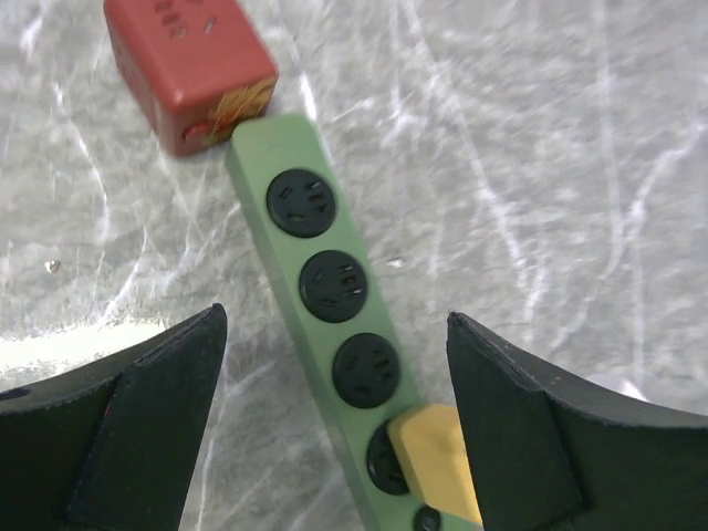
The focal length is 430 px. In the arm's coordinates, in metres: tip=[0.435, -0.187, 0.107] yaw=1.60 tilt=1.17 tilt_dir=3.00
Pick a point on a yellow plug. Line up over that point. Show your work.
Yellow plug: at (426, 434)
Going straight down, the gripper lands at: (278, 341)
Gap right in the image: about 0.054 m
Gap up in the image: about -0.043 m
Image right, in the arm's axes = (cos(yaw), sin(yaw)) = (cos(1.60), sin(1.60)) = (-0.029, 1.000)
Image up, in the arm's axes = (-sin(yaw), cos(yaw)) = (-1.000, -0.029)
Move = gap right * image right + gap up * image up = 0.054 * (-0.029, 1.000) + (-0.043) * (-1.000, -0.029) = (0.041, 0.055) m
Target = tip + move = (0.435, -0.187) + (0.041, 0.055) = (0.476, -0.132) m
Length of the move = sqrt(0.041^2 + 0.055^2) = 0.069 m
Lined up already (within 0.02 m)? 0.069 >= 0.02, so no
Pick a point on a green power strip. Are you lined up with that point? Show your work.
Green power strip: at (289, 193)
Going straight down, the gripper lands at: (278, 341)
Gap right in the image: about -0.006 m, after correcting for the viewing angle (in raw pixels, the point is right of the landing spot)
Gap up in the image: about 0.069 m
Image right, in the arm's axes = (cos(yaw), sin(yaw)) = (cos(1.60), sin(1.60)) = (-0.029, 1.000)
Image up, in the arm's axes = (-sin(yaw), cos(yaw)) = (-1.000, -0.029)
Move = gap right * image right + gap up * image up = -0.006 * (-0.029, 1.000) + 0.069 * (-1.000, -0.029) = (-0.069, -0.008) m
Target = tip + move = (0.435, -0.187) + (-0.069, -0.008) = (0.366, -0.195) m
Length of the move = sqrt((-0.069)^2 + (-0.008)^2) = 0.069 m
Lined up (within 0.02 m)? 0.069 >= 0.02, so no
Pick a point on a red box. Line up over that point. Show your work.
Red box: at (197, 69)
Going straight down, the gripper lands at: (278, 341)
Gap right in the image: about -0.055 m
Gap up in the image: about 0.107 m
Image right, in the arm's axes = (cos(yaw), sin(yaw)) = (cos(1.60), sin(1.60)) = (-0.029, 1.000)
Image up, in the arm's axes = (-sin(yaw), cos(yaw)) = (-1.000, -0.029)
Move = gap right * image right + gap up * image up = -0.055 * (-0.029, 1.000) + 0.107 * (-1.000, -0.029) = (-0.105, -0.058) m
Target = tip + move = (0.435, -0.187) + (-0.105, -0.058) = (0.330, -0.245) m
Length of the move = sqrt((-0.105)^2 + (-0.058)^2) = 0.120 m
Lined up already (within 0.02 m)? 0.120 >= 0.02, so no
